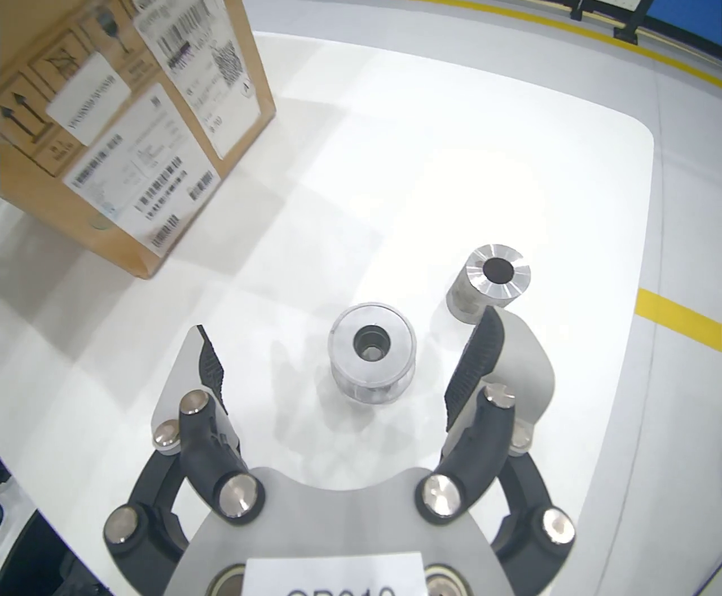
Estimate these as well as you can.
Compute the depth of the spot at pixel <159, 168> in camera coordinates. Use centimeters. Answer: roughly 19.3 centimeters
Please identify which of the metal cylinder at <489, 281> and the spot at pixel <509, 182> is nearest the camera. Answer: the metal cylinder at <489, 281>
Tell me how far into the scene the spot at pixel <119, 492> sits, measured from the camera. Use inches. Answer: roughly 7.3 inches
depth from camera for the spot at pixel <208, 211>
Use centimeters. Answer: roughly 27.0 centimeters
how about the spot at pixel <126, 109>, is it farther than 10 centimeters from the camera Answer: yes
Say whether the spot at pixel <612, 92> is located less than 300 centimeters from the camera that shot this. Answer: yes
